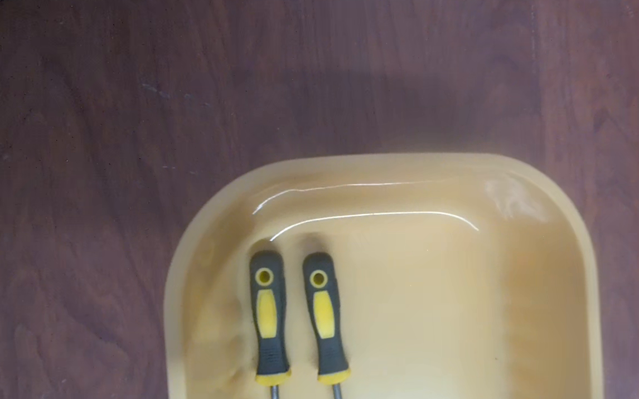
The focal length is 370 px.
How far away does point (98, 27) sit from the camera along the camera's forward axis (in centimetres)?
22.0

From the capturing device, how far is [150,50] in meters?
0.219

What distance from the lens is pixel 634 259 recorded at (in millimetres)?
197

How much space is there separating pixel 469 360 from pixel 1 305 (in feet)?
0.780

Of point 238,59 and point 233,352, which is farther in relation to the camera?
point 238,59

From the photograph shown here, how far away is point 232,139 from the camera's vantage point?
213mm

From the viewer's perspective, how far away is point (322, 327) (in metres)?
0.187

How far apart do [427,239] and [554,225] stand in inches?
2.77

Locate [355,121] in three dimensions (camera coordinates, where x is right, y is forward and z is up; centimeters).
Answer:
(2.2, 21.1, 3.9)

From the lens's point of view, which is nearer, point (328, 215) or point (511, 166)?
point (511, 166)

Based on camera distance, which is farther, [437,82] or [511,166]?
[437,82]

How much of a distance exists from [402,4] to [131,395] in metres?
0.241

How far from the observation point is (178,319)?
0.141 metres

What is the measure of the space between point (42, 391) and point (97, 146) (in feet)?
0.380

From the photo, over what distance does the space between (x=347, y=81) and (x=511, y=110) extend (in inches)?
3.80

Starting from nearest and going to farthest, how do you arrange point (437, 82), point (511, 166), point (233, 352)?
point (511, 166) → point (233, 352) → point (437, 82)

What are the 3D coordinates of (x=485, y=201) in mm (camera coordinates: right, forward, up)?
(85, 179, -1)

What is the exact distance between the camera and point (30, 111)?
21.9cm

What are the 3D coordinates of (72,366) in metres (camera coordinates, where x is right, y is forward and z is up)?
(-0.119, 0.208, -0.079)

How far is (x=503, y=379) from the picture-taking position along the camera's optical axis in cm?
19.1

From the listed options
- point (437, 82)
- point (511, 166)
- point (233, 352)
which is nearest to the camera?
point (511, 166)

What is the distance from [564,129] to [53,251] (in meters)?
0.281

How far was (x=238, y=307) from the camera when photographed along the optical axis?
19.4cm
